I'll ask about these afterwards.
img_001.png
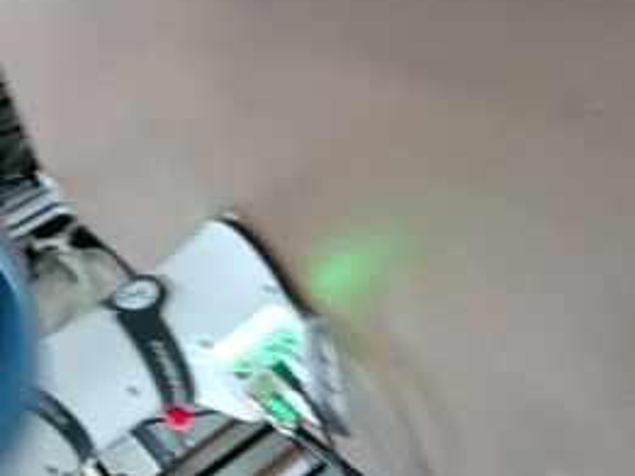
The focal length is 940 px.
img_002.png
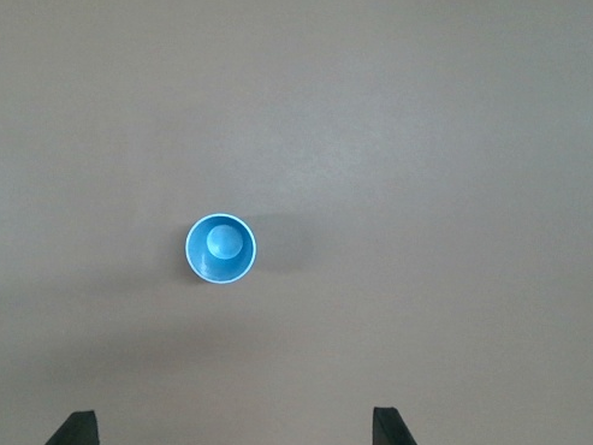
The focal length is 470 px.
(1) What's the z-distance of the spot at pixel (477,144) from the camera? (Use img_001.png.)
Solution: Estimated at 56.1 centimeters.
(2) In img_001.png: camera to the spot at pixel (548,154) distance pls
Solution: Roughly 51.7 centimeters.
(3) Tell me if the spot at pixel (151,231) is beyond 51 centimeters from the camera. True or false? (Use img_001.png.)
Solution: true
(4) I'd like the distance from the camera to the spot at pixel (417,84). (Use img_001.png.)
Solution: 57.8 centimeters.
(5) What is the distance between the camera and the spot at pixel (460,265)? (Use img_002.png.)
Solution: Around 64.0 centimeters.
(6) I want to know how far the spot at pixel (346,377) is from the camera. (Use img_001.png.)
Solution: 92.1 centimeters.
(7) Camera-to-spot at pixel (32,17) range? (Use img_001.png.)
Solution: I'd estimate 118.3 centimeters.
